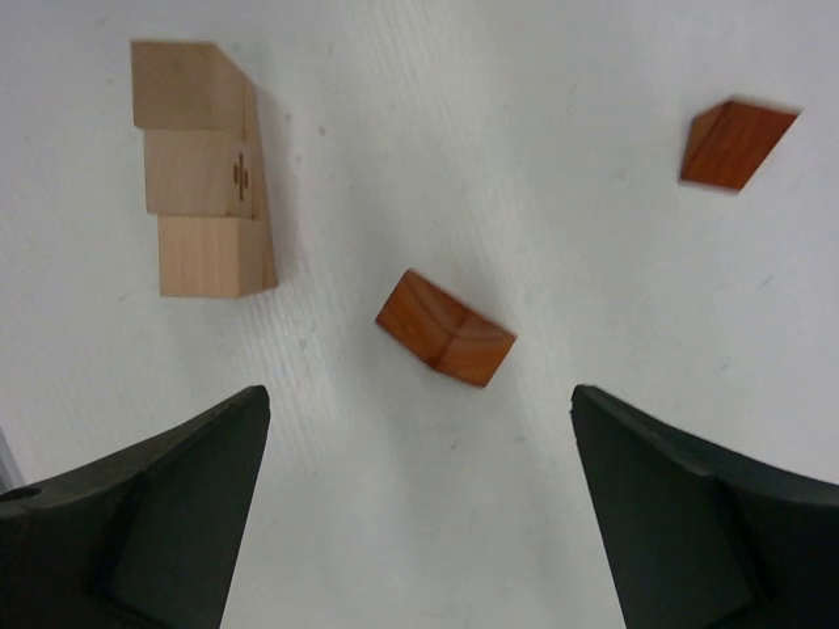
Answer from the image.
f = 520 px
the reddish-brown block @ [736, 134] distance along gripper axis (centimetres):
11.5
required lateral move for the reddish-brown block @ [736, 134]:
right
